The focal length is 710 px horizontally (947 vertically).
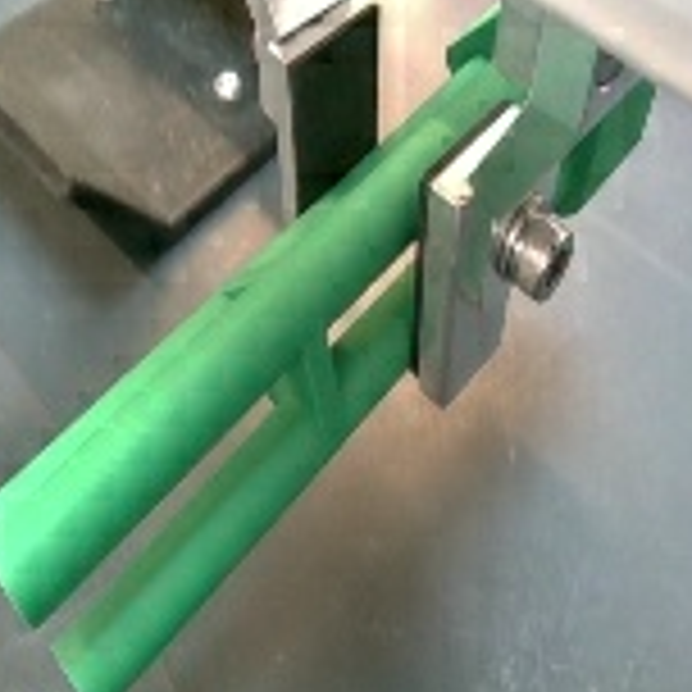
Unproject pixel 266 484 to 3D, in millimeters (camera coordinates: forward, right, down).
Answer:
(131, -15, 19)

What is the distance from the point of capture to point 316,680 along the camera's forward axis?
0.163 meters

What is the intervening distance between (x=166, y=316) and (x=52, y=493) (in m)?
0.122

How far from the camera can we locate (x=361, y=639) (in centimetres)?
16.7

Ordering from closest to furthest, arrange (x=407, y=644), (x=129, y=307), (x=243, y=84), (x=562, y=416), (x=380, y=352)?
(x=380, y=352) → (x=407, y=644) → (x=562, y=416) → (x=129, y=307) → (x=243, y=84)

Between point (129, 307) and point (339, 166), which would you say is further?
point (129, 307)

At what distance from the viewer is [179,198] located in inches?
9.34

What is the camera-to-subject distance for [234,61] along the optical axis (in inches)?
10.77

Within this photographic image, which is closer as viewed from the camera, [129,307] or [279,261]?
[279,261]

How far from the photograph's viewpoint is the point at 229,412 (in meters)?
0.115

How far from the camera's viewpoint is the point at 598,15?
75 millimetres

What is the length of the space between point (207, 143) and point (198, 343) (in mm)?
148

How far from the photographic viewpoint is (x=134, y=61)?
10.86 inches

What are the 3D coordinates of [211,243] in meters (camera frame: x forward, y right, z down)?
(0.236, -0.044, -0.025)

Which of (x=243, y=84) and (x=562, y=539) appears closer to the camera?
(x=562, y=539)

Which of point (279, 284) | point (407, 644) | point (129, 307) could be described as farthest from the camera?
point (129, 307)

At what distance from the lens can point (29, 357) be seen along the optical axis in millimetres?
214

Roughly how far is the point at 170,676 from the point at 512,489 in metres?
0.094

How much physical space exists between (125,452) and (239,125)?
6.49 inches

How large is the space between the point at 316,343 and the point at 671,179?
173 mm

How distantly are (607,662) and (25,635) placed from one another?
5.54 inches

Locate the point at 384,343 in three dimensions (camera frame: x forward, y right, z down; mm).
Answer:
(142, 8, 0)

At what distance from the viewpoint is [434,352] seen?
13.6 centimetres
